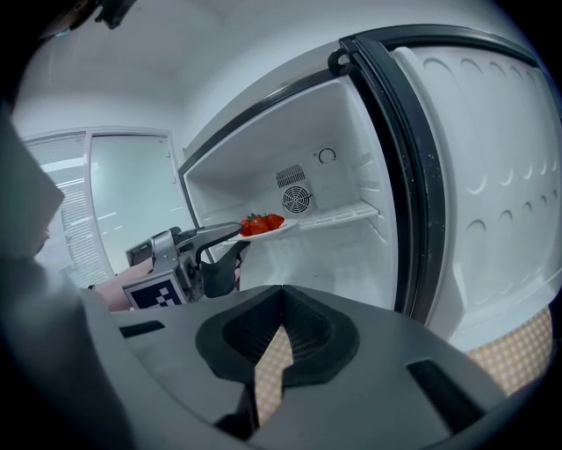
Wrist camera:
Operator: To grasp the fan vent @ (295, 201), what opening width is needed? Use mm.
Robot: 82 mm
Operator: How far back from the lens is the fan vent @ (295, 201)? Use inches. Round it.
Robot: 15 in
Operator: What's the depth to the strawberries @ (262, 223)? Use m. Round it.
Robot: 0.23 m
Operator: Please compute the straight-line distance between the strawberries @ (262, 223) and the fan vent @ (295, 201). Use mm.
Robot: 190 mm
